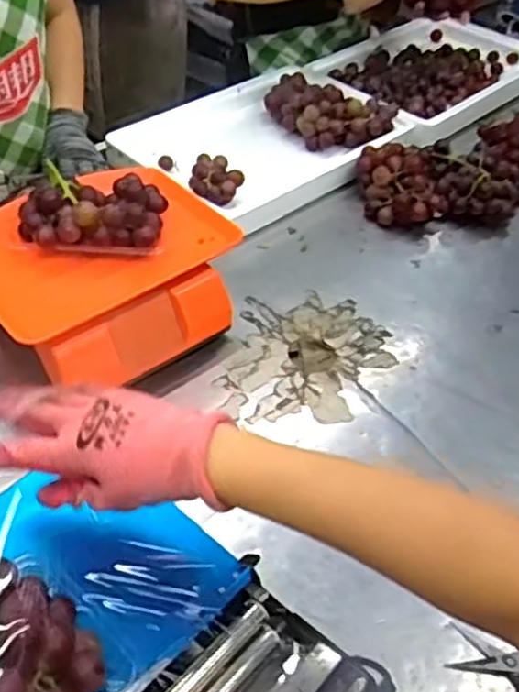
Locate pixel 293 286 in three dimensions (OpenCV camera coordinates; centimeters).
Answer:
(4.5, -8.3, 98.2)

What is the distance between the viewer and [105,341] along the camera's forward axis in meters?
0.77

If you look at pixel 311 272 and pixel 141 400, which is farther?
pixel 311 272

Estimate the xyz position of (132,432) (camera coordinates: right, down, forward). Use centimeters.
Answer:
(-7.8, 5.2, 42.5)

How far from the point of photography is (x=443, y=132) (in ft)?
4.21

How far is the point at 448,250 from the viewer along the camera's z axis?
1.08 meters

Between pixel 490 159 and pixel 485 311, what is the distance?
31.5cm

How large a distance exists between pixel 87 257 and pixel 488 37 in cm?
113.8

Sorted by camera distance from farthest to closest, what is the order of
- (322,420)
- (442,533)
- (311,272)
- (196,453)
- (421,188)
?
1. (421,188)
2. (311,272)
3. (322,420)
4. (196,453)
5. (442,533)

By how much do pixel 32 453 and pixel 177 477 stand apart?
9.6 centimetres

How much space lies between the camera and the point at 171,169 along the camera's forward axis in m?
1.15

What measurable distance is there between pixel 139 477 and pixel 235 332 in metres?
0.50

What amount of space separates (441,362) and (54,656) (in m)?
0.64

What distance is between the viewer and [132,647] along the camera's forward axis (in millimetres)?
426

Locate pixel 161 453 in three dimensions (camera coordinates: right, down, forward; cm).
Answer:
(-5.8, 6.2, 41.1)

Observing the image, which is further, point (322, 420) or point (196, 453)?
point (322, 420)

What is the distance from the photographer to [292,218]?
107.8cm

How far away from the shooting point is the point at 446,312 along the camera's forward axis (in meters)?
0.97

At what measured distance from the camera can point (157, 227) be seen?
2.577 ft

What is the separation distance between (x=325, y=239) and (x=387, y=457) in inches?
15.93

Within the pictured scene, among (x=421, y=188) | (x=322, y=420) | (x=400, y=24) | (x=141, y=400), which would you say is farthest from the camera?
(x=400, y=24)

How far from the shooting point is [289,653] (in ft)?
1.56
